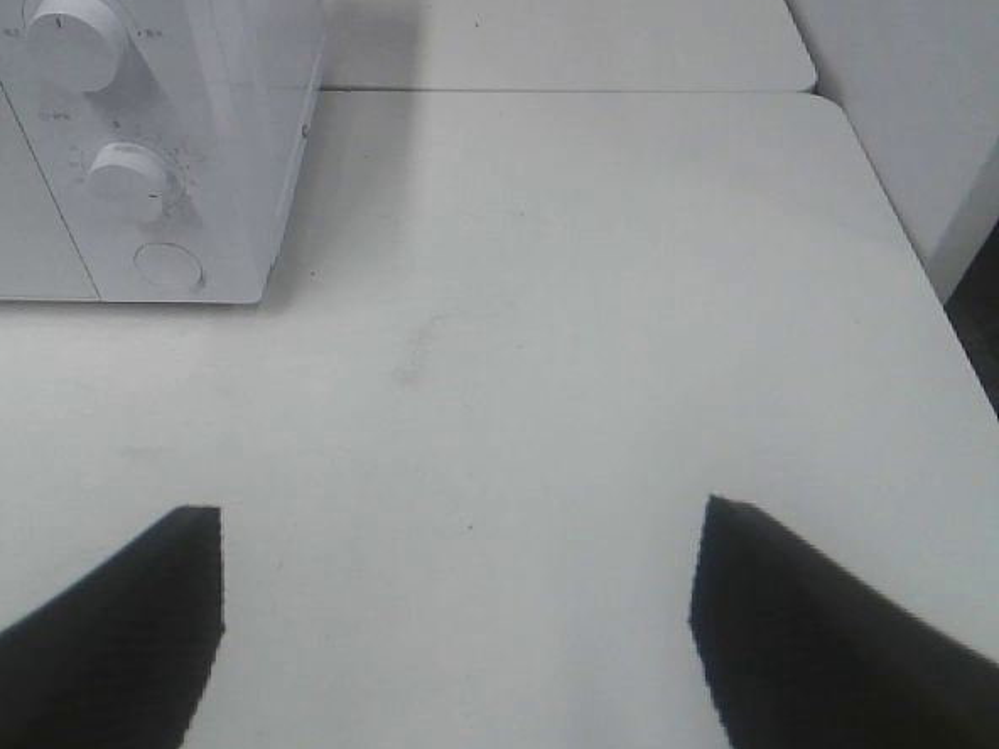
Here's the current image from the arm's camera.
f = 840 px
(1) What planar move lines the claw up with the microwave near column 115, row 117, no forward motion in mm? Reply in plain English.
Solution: Shift 153mm left and 30mm up.
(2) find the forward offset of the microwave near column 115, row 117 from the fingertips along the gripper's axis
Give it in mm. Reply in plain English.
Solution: Close to 307mm.
